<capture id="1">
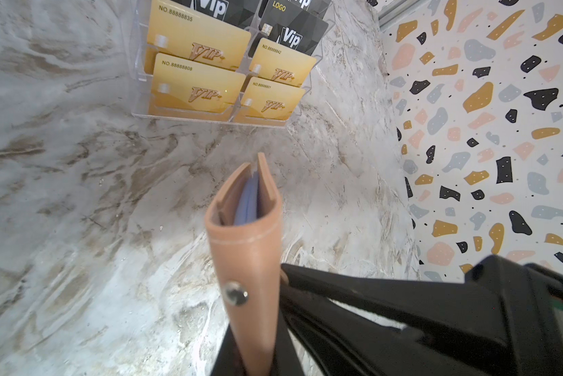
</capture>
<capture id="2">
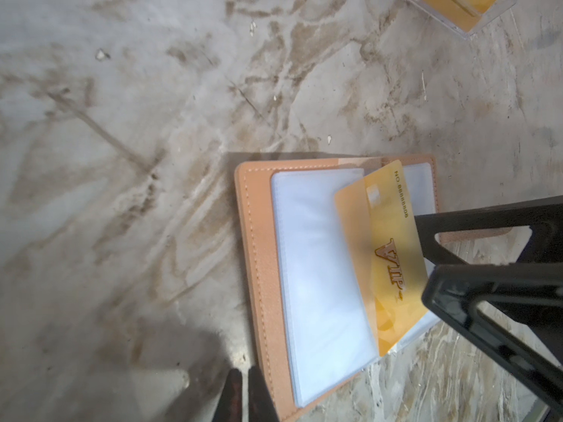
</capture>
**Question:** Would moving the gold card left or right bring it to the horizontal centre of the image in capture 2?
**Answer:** left

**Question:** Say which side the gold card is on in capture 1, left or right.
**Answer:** left

